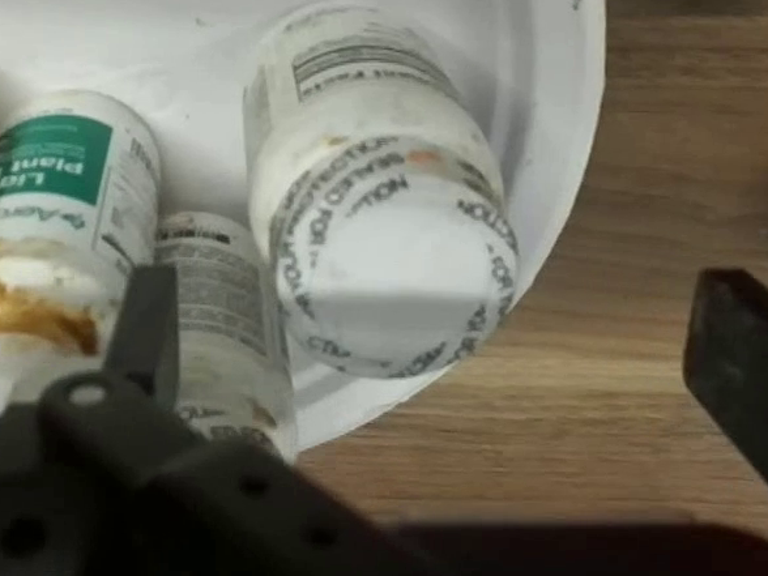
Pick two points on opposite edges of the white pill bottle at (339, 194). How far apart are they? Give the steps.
Physical size ~ 4.4 cm
Opposite edges: (250, 214), (496, 161)
Apparent size = sqrt((496 - 250)**2 + (214 - 161)**2) = 252 px
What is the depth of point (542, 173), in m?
0.220
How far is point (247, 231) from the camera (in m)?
0.245
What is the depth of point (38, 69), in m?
0.222
